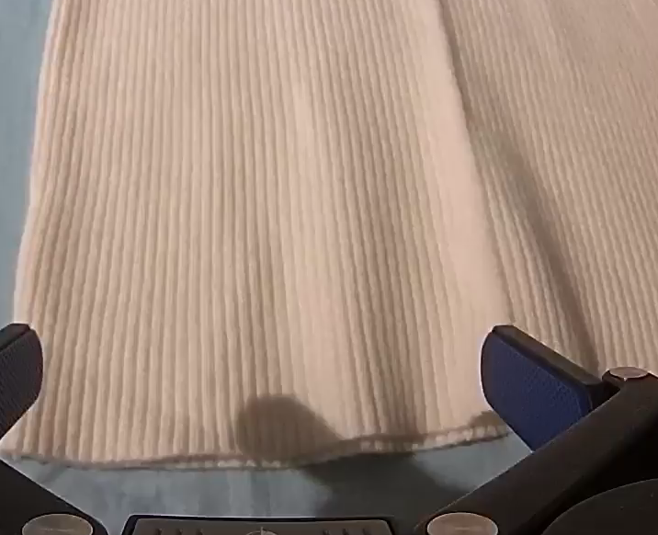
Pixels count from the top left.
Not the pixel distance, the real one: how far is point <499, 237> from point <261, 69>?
around 10.8 cm
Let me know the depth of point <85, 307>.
around 20.5 cm
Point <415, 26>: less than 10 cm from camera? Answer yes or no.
no
